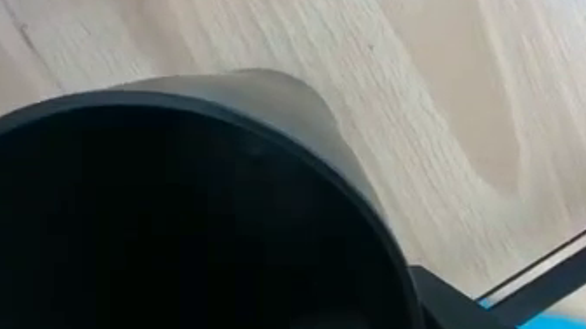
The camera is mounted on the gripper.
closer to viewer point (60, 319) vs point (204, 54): point (60, 319)
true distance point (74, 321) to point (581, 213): 18.8cm
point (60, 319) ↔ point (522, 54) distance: 18.3cm
